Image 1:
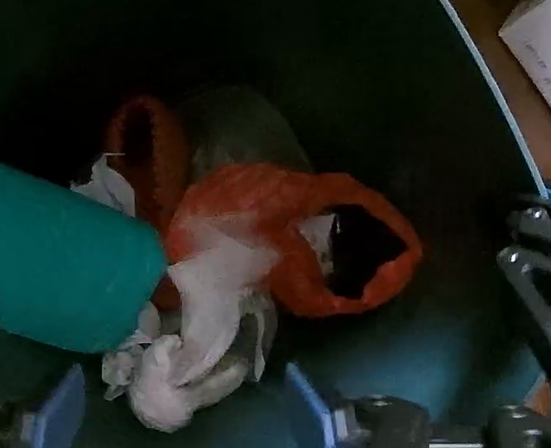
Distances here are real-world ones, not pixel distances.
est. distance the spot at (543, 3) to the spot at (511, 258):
529 millimeters
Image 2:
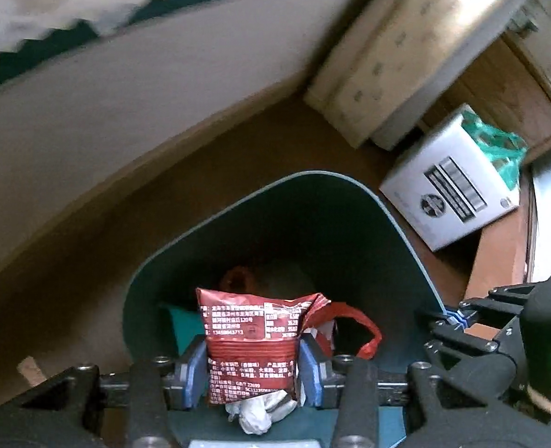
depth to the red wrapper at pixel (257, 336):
132 millimeters
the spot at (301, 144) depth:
716 millimeters
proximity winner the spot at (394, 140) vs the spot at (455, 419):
The spot at (455, 419)
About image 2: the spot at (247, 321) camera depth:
132 millimeters
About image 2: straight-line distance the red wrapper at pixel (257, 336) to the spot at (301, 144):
624 millimeters
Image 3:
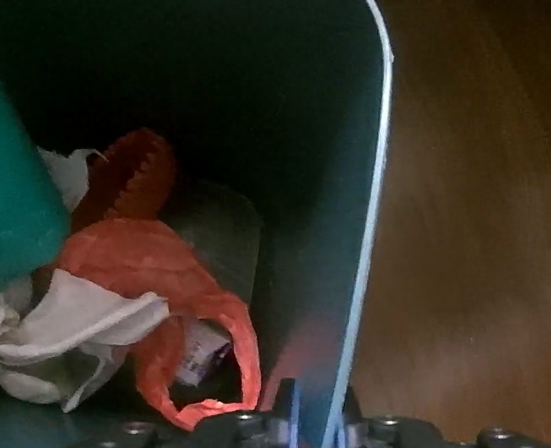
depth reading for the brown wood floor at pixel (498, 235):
399 millimeters
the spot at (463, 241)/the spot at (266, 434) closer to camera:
The spot at (266, 434)
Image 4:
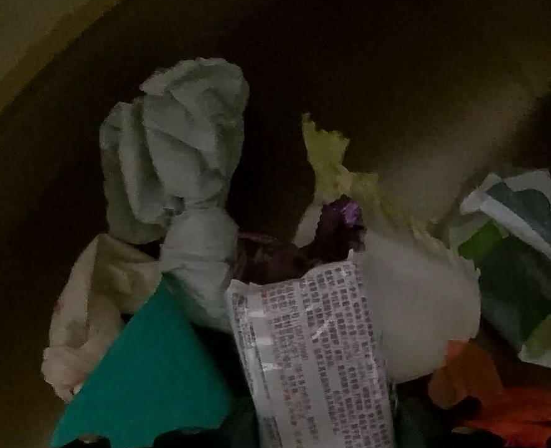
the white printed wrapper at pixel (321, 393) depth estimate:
122 millimeters
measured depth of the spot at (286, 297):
126 millimeters
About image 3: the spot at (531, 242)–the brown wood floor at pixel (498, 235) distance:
36 millimeters
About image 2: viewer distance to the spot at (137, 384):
80 millimeters
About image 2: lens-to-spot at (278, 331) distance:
132 millimeters
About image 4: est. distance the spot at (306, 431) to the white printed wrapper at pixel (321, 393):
12 millimeters
